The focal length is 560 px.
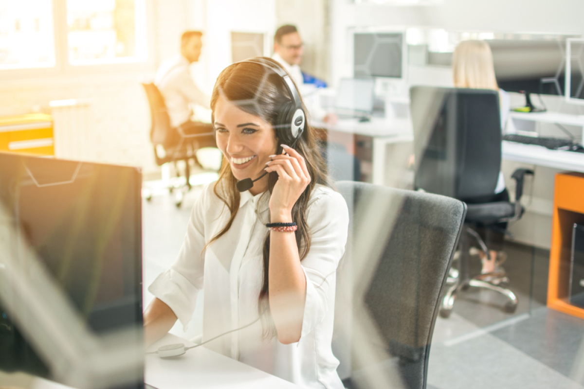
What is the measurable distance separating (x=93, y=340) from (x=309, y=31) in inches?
84.9

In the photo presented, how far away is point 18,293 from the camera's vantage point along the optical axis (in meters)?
0.57

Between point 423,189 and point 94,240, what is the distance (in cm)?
186

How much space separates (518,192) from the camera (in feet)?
7.11

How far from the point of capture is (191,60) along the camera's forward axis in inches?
83.4

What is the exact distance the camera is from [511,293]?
2164 mm

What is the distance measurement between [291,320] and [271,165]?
22cm

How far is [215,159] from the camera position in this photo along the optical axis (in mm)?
2074

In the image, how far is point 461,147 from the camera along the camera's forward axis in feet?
6.70

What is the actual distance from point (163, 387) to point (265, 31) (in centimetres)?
168

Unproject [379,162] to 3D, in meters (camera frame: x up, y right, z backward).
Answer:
(0.17, 0.45, -2.91)

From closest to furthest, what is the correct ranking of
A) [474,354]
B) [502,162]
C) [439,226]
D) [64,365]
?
1. [64,365]
2. [439,226]
3. [474,354]
4. [502,162]

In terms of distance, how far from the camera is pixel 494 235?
2674mm

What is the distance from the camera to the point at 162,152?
202 cm

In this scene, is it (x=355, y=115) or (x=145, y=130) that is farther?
(x=355, y=115)

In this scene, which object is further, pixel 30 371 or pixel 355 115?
pixel 355 115

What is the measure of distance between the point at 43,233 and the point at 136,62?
5.35ft

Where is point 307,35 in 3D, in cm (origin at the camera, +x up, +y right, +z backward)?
(70, 7, -249)

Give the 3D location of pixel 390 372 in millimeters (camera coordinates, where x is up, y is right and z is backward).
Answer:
(-302, 167, -956)

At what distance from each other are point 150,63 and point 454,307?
4.87 ft

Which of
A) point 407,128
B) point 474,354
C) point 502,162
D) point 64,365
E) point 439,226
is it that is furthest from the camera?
point 407,128

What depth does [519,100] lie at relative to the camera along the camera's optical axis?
9.24 ft

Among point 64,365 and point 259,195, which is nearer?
point 64,365
